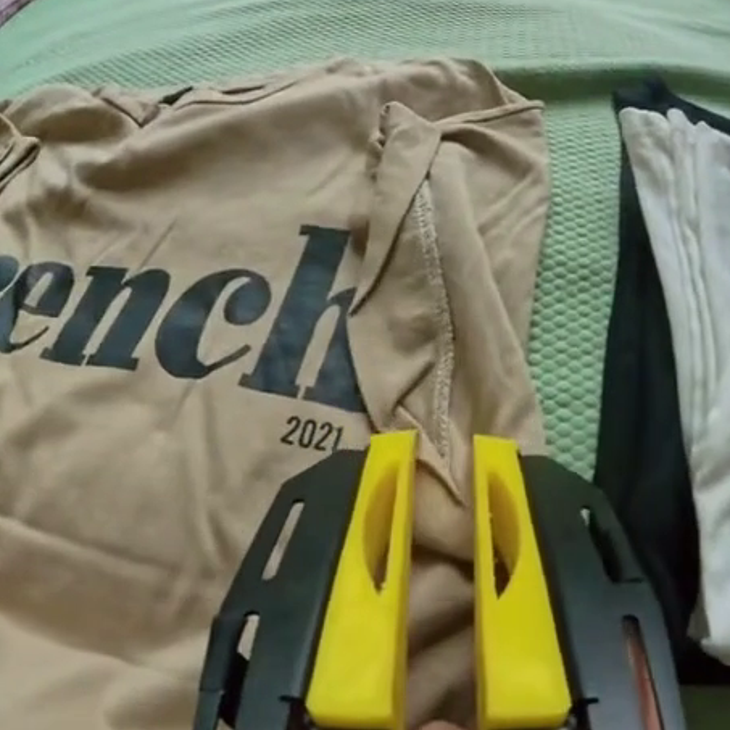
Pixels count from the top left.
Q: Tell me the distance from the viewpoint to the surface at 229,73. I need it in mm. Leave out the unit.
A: 336
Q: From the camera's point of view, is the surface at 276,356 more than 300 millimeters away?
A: no
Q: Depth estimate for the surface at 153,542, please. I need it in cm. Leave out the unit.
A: 18
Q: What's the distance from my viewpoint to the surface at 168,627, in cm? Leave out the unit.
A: 16
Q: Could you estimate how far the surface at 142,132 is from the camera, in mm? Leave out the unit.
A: 280
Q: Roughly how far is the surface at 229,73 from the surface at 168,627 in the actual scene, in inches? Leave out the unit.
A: 15
